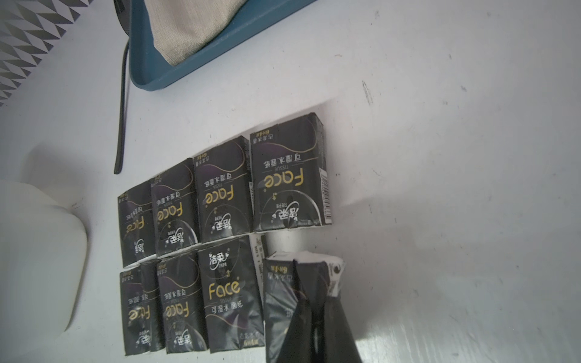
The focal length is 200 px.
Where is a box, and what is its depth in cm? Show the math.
Position in the image: (289, 163)
Edges: (284, 122), (293, 227)
Apparent span = √((293 − 284)² + (227 − 122)²) = 105 px
Real span ≈ 5.8 cm
Depth = focal length × real span / apparent span = 200 × 5.8 / 105 = 11.0 cm
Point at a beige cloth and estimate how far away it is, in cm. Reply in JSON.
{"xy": [188, 23], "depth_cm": 17.4}
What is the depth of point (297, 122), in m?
0.12
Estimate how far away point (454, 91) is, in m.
0.11
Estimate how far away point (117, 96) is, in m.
0.25
